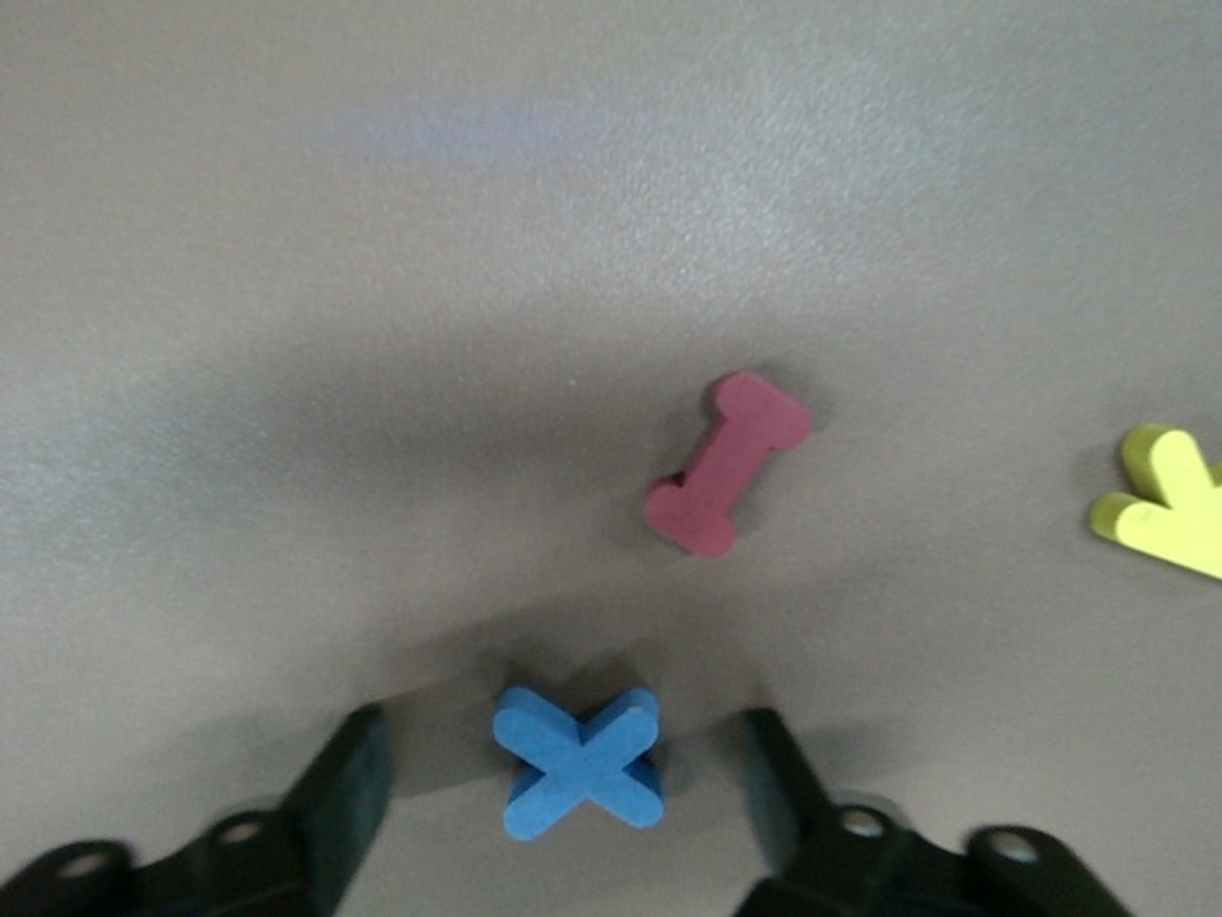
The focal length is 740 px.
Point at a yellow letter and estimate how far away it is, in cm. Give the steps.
Location: (1165, 501)
Edge pixels: (1151, 557), (1192, 438)
Apparent size = sqrt((1192 - 1151)^2 + (557 - 438)^2) = 126 px
Real size ≈ 2.2 cm
Distance = focal length * real size / apparent size = 740 * 2.2 / 126 = 12.9 cm
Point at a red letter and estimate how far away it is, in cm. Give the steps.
Location: (726, 465)
Edge pixels: (675, 542), (776, 387)
Apparent size = sqrt((776 - 675)^2 + (542 - 387)^2) = 185 px
Real size ≈ 3.2 cm
Distance = focal length * real size / apparent size = 740 * 3.2 / 185 = 12.8 cm
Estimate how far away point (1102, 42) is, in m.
0.121
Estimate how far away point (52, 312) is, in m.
0.132
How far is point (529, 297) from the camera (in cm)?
13.1
